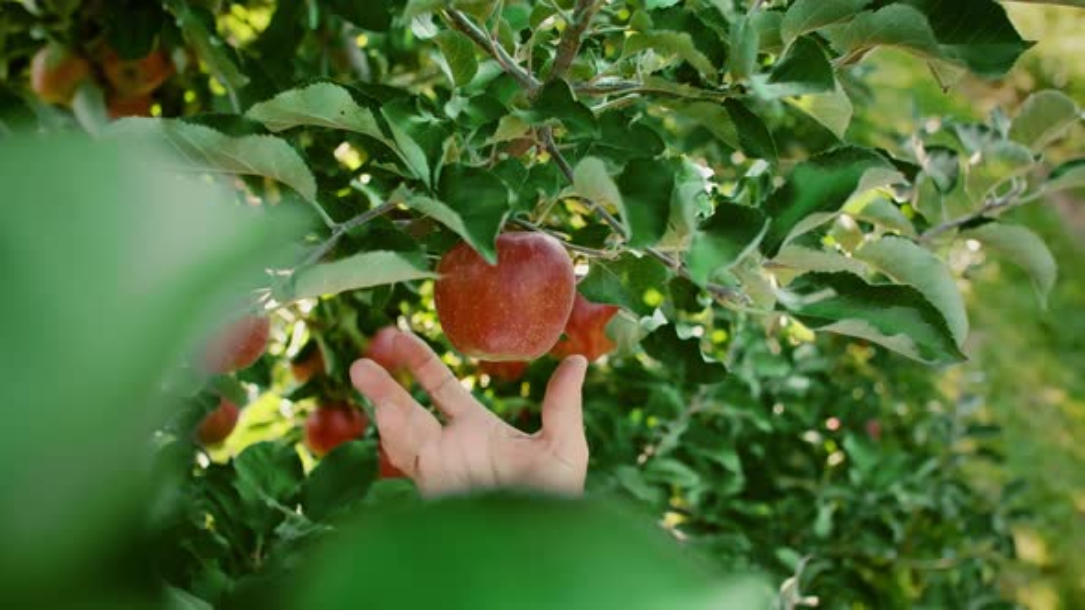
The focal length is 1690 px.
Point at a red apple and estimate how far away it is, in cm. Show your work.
Position in the image: (506, 298)
Endpoints: (440, 320), (572, 272)
Span in pixels = sqrt((572 - 440)**2 + (320 - 272)**2) = 140 px
Real span ~ 7.9 cm
Depth = focal length * real span / span in pixels = 1690 * 7.9 / 140 = 95.4 cm
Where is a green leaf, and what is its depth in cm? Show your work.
Position in the image: (227, 151)
Endpoints: (114, 124), (315, 179)
Span in pixels = sqrt((315 - 114)**2 + (179 - 124)**2) = 208 px
Real span ~ 10.4 cm
Depth = focal length * real span / span in pixels = 1690 * 10.4 / 208 = 84.5 cm
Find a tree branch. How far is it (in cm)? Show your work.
Position in the image: (548, 133)
Endpoints: (456, 11), (718, 302)
Span in pixels = sqrt((718 - 456)**2 + (302 - 11)**2) = 392 px
Real span ~ 20.3 cm
Depth = focal length * real span / span in pixels = 1690 * 20.3 / 392 = 87.5 cm
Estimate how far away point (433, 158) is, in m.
0.853
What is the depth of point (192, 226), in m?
0.454
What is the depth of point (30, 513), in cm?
44.9
